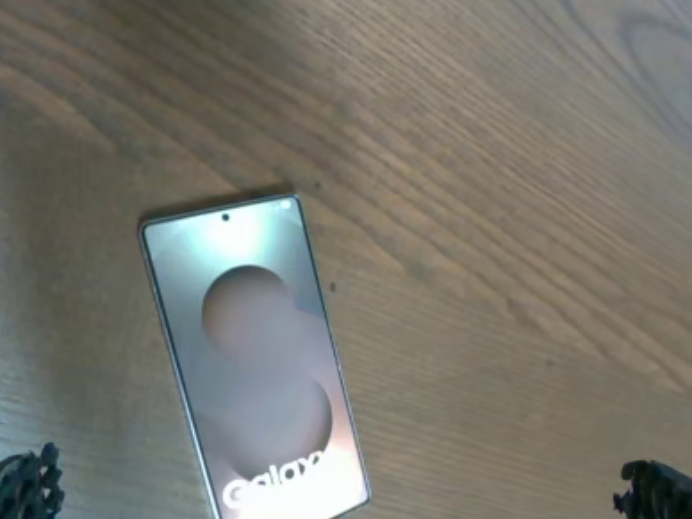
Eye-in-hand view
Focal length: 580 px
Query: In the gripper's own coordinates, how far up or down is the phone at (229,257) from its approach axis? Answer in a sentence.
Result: The gripper should go 3.2 cm down.
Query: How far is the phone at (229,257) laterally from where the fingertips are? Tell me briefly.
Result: Probably 5.6 cm left.
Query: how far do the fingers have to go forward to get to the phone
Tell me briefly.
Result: Approx. 17.3 cm.
